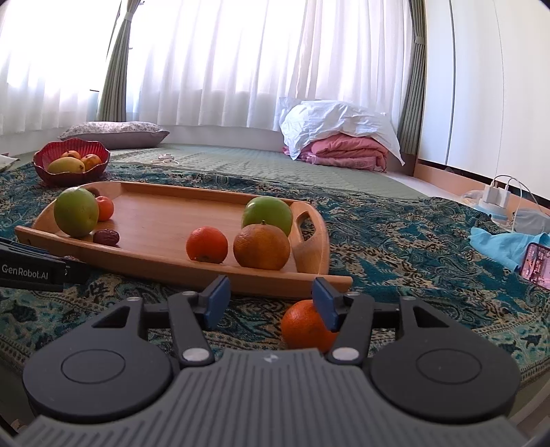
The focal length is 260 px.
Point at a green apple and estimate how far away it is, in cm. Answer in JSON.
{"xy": [75, 207], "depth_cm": 22.0}
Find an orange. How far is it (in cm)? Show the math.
Position in the image: (207, 242)
Endpoints: (186, 241), (227, 246)
Apparent span = sqrt((227 - 186)^2 + (246 - 241)^2) = 41 px
Actual span: about 3.8 cm
Depth = focal length * actual span / apparent span = 260 * 3.8 / 41 = 24.1 cm
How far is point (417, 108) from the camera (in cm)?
151.8
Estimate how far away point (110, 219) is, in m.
0.304
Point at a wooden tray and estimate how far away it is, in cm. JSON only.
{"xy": [153, 219], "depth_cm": 32.6}
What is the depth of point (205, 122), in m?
1.696
